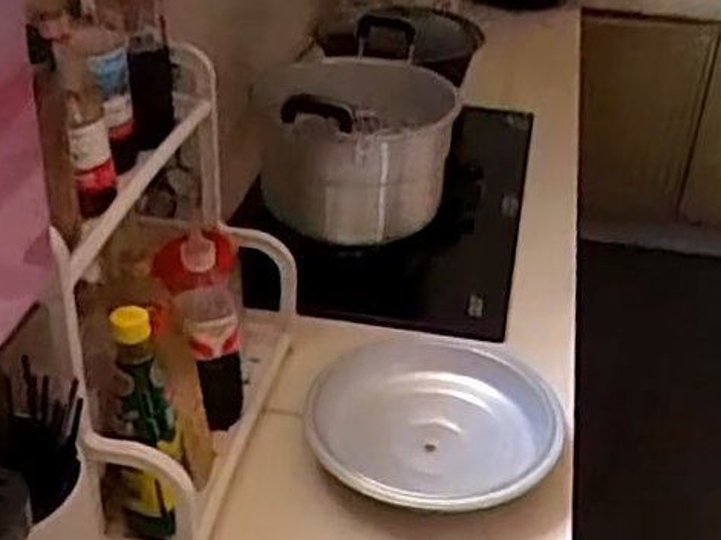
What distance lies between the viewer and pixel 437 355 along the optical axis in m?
1.139

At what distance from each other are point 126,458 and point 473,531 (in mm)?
360

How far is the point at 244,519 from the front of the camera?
37.84 inches

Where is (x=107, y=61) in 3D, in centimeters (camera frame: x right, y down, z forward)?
(-22.7, -18.7, 91.7)

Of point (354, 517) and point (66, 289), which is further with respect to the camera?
point (354, 517)

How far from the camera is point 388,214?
1.265m

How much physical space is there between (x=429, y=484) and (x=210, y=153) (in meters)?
0.423

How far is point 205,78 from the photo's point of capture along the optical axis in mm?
1072

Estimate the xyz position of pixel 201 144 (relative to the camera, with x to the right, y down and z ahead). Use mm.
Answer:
(-168, -132, 1065)

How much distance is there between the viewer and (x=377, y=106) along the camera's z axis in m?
1.411

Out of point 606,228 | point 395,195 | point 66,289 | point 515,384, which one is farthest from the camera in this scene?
point 606,228

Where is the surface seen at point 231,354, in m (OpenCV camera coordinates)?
(-0.133, 0.088, 1.032)

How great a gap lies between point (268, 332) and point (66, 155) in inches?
16.56

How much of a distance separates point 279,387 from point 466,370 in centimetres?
22.5

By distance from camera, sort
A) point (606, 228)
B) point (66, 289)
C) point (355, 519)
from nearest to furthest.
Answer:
point (66, 289), point (355, 519), point (606, 228)

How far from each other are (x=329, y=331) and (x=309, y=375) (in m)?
0.070

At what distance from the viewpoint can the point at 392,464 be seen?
1.036 meters

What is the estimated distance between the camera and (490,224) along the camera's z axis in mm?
1698

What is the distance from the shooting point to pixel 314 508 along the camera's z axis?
998 mm

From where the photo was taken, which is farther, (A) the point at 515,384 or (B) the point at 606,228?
(B) the point at 606,228

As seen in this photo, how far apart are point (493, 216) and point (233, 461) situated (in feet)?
2.521

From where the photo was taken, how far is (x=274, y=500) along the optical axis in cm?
99.1

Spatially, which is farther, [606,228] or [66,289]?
[606,228]
